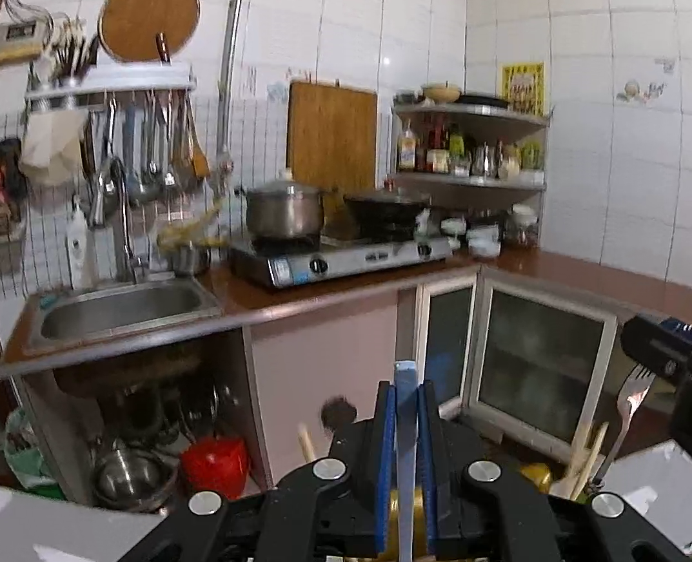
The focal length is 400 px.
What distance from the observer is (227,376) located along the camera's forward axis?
3.598ft

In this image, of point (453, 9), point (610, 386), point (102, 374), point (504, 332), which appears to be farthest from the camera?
point (453, 9)

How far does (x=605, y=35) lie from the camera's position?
4.214 ft

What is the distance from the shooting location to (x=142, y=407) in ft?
3.771

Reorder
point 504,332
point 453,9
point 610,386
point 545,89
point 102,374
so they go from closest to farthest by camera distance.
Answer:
point 102,374 < point 610,386 < point 504,332 < point 545,89 < point 453,9

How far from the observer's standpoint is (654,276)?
133.4cm

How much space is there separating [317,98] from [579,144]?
1186mm

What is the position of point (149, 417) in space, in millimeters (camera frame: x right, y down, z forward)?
(-632, 416, 1098)

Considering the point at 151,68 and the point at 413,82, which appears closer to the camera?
the point at 151,68

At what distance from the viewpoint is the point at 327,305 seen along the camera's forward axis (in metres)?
1.130

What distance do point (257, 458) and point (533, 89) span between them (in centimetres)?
198.4

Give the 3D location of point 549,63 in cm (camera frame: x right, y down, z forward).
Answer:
(94.9, -109.0, 155.8)

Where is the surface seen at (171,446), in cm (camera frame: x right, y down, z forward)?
(-62.4, 55.9, 120.8)

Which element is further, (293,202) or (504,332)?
(504,332)

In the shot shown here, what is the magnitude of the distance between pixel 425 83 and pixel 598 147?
0.910 meters

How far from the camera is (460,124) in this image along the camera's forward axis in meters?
1.774

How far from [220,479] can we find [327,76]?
154.2 centimetres

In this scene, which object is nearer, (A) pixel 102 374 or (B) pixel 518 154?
(A) pixel 102 374

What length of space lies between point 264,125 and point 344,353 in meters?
0.893

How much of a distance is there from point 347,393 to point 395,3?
5.808 feet

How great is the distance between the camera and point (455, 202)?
6.612ft

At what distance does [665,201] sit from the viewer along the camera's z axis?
124.5cm

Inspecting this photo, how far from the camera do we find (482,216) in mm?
1934
